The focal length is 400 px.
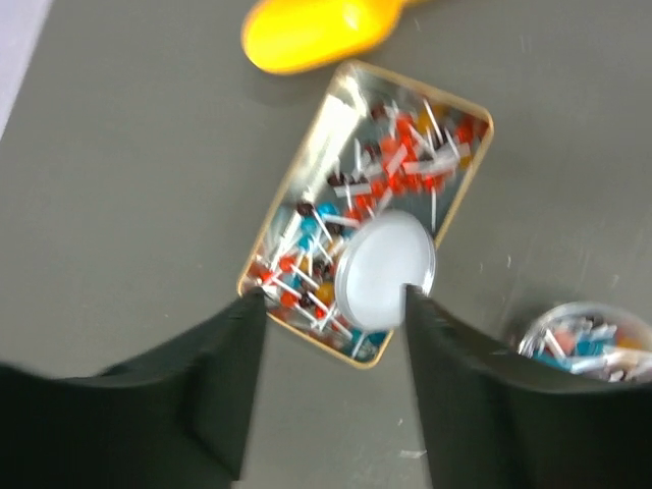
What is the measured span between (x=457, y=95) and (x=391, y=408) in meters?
0.25

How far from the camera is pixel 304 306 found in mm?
316

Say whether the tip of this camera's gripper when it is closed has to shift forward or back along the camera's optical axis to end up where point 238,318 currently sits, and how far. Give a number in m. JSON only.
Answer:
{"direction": "back", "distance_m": 0.040}

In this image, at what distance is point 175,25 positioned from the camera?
0.37m

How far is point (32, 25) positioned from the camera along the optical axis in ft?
1.34

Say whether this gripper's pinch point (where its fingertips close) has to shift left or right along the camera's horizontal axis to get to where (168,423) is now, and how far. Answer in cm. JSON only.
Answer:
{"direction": "left", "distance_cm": 2.8}

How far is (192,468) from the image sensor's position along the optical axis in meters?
0.08

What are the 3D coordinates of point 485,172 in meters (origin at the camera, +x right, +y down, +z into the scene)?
(0.119, -0.056, 0.306)

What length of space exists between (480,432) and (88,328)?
0.40m

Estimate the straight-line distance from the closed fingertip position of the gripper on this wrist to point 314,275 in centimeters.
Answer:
16.9

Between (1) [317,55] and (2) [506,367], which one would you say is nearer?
(2) [506,367]

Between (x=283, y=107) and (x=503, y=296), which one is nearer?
(x=503, y=296)

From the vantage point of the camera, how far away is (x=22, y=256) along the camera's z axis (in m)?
0.40

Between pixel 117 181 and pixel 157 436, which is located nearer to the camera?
pixel 157 436

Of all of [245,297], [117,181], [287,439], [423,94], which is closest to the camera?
[245,297]

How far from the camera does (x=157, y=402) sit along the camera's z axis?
0.199 feet

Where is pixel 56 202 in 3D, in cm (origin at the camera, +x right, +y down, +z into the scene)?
(-27.4, -4.3, 39.3)

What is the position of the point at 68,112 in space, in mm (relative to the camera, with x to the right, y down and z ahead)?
(-264, -133, 396)

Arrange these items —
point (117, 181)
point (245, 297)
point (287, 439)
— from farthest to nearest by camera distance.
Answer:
point (117, 181), point (287, 439), point (245, 297)

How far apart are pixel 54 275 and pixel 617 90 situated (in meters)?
0.51

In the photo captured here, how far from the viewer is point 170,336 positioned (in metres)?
0.36

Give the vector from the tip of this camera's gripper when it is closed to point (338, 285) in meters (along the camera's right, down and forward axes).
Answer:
(0.005, 0.012, 0.154)

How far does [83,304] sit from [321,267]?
24.1 cm

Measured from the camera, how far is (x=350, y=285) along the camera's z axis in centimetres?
30.0

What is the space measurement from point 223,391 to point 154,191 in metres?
0.32

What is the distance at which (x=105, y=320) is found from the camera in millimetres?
372

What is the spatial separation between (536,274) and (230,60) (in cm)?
31.5
